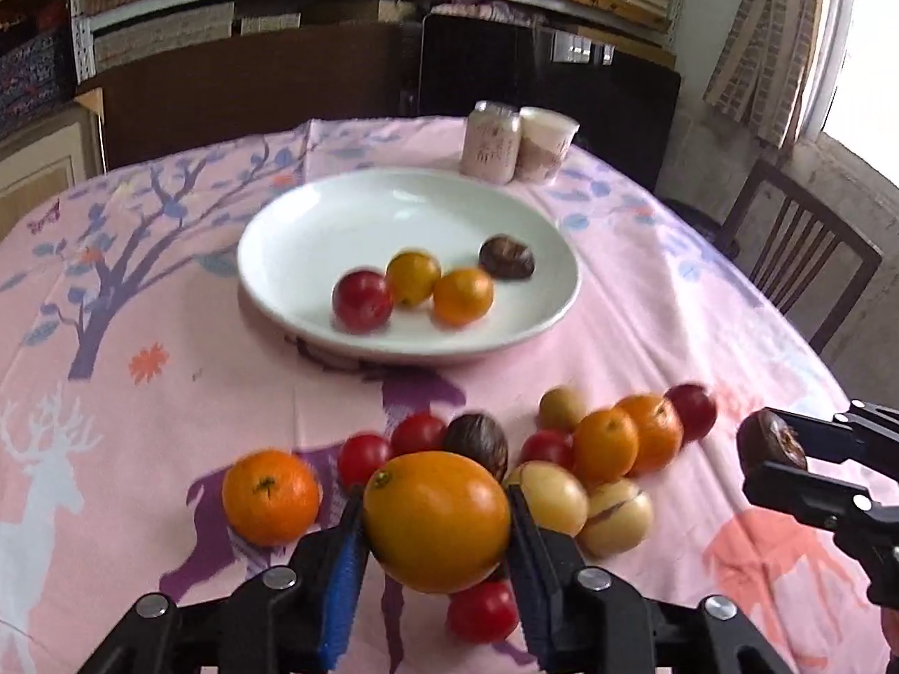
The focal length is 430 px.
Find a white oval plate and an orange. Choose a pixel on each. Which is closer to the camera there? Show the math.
White oval plate: pixel (334, 226), depth ≈ 35.1 cm
Orange: pixel (435, 510), depth ≈ 9.6 cm
Comparison: 9.6 < 35.1
Answer: orange
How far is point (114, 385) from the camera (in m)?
0.228
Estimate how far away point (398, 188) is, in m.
0.384
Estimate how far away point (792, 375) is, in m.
0.309
